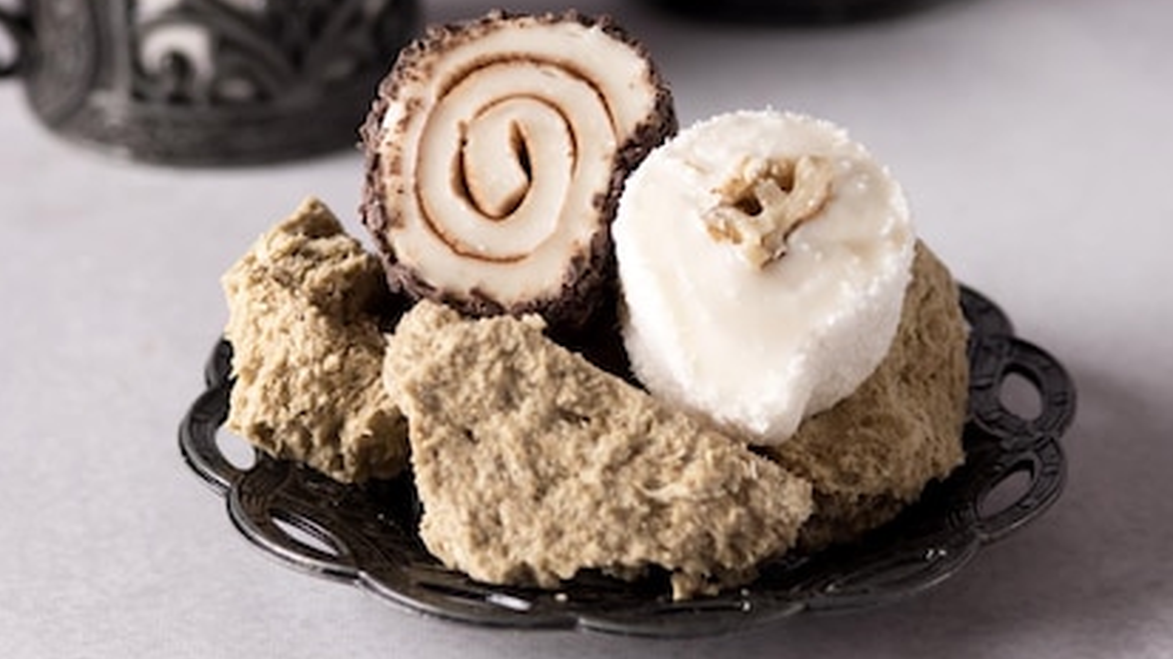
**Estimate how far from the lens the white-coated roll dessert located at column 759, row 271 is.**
The white-coated roll dessert located at column 759, row 271 sits about 60 cm away.

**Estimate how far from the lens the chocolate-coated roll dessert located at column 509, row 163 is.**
The chocolate-coated roll dessert located at column 509, row 163 sits about 62 cm away.

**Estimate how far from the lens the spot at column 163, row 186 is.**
The spot at column 163, row 186 sits about 75 cm away.

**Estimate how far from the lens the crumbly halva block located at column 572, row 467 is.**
The crumbly halva block located at column 572, row 467 sits about 60 cm away.

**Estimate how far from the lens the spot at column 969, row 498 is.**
The spot at column 969, row 498 sits about 61 cm away.

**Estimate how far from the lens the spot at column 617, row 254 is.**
The spot at column 617, row 254 sits about 61 cm away.

